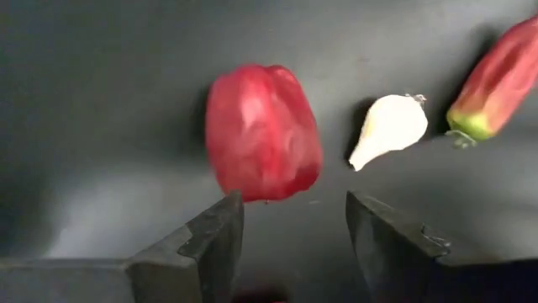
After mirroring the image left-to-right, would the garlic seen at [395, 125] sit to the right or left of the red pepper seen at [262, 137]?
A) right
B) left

B

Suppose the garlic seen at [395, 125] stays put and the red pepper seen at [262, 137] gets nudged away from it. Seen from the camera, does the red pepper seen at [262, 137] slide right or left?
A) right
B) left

B

